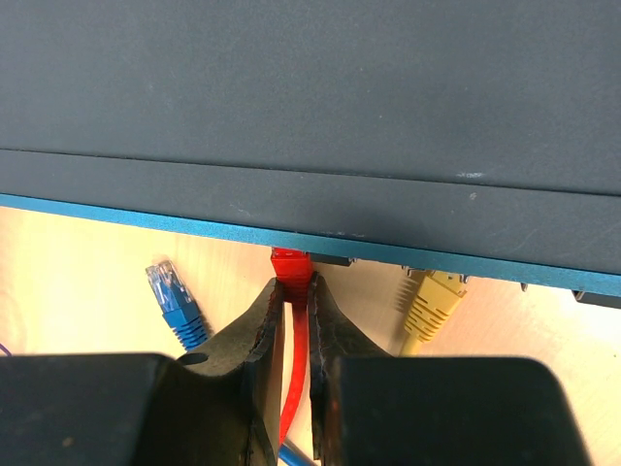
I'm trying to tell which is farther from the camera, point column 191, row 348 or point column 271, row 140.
The more distant is point column 191, row 348.
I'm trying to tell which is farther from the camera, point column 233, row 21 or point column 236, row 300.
The more distant is point column 236, row 300.
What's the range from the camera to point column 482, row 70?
About 6.6 centimetres from the camera.
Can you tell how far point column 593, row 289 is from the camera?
Approximately 7.5 centimetres.
